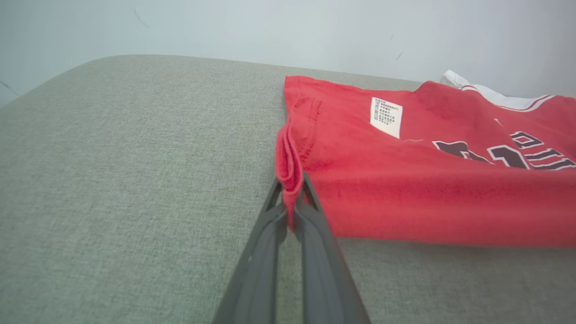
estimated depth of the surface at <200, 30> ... 18.3 in
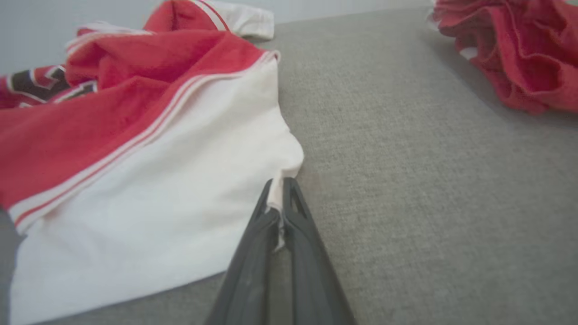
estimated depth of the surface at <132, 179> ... 4.4 in
